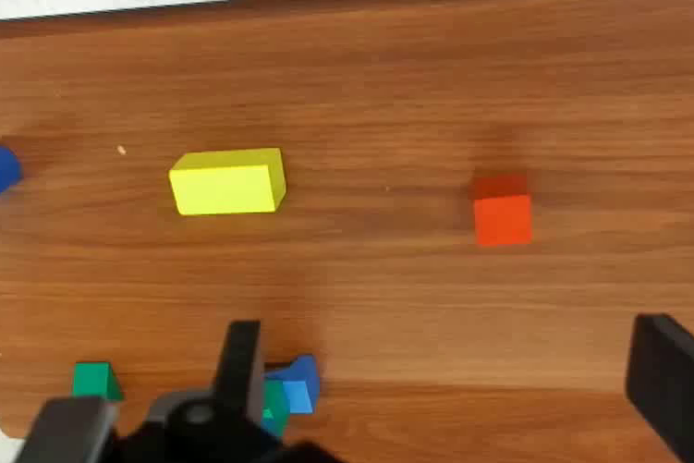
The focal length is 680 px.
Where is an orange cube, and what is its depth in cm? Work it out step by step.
Pixel: (501, 193)
Edges: (499, 176), (505, 244)
Size in the image = sqrt((505 - 499)^2 + (244 - 176)^2) = 68 px
Physical size: about 4.0 cm
Distance = focal length * physical size / size in the image = 680 * 4.0 / 68 = 40.0 cm
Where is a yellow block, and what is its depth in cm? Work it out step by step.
Pixel: (225, 181)
Edges: (170, 186), (284, 179)
Size in the image = sqrt((284 - 170)^2 + (186 - 179)^2) = 114 px
Physical size: about 6.5 cm
Distance = focal length * physical size / size in the image = 680 * 6.5 / 114 = 38.8 cm
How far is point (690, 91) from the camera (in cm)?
34.4
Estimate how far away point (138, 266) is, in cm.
46.6
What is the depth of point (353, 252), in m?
0.430
